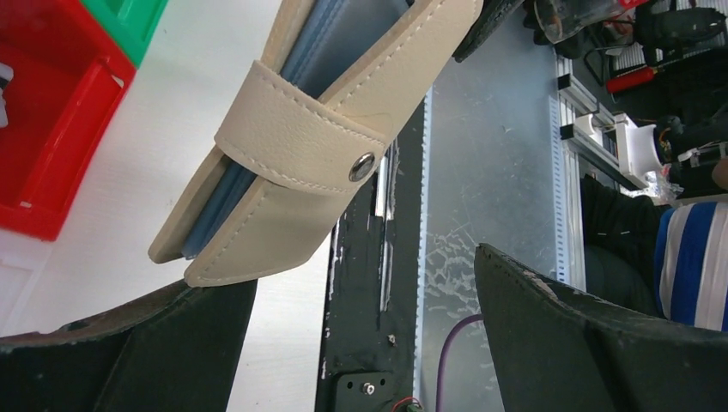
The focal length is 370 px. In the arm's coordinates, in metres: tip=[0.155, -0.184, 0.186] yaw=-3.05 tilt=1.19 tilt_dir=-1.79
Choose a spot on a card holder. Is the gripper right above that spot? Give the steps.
Card holder: at (312, 142)
Going straight down, the gripper lands at: (228, 268)
Offset right in the picture ≈ -0.051 m (measured parallel to the ground, though from here the point appears right of the landing spot)
Offset up in the picture ≈ 0.020 m
Picture right, in the arm's axes = (cos(yaw), sin(yaw)) = (cos(-3.05), sin(-3.05)) = (-0.996, -0.091)
Picture up, in the arm's axes = (-sin(yaw), cos(yaw)) = (0.091, -0.996)
Move = offset right × picture right + offset up × picture up = -0.051 × (-0.996, -0.091) + 0.020 × (0.091, -0.996) = (0.053, -0.015) m
Target = tip + move = (0.155, -0.184) + (0.053, -0.015) = (0.208, -0.199) m
Length of the move = √(0.053² + (-0.015)²) = 0.055 m
Lined up (within 0.02 m)? 0.055 ≥ 0.02, so no
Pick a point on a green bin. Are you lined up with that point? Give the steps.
Green bin: at (127, 17)
Going straight down, the gripper lands at: (228, 268)
Offset right in the picture ≈ -0.087 m
Offset up in the picture ≈ 0.153 m
Picture right, in the arm's axes = (cos(yaw), sin(yaw)) = (cos(-3.05), sin(-3.05)) = (-0.996, -0.091)
Picture up, in the arm's axes = (-sin(yaw), cos(yaw)) = (0.091, -0.996)
Move = offset right × picture right + offset up × picture up = -0.087 × (-0.996, -0.091) + 0.153 × (0.091, -0.996) = (0.101, -0.144) m
Target = tip + move = (0.155, -0.184) + (0.101, -0.144) = (0.256, -0.328) m
Length of the move = √(0.101² + (-0.144)²) = 0.176 m
Lined up (within 0.02 m)? 0.176 ≥ 0.02, so no
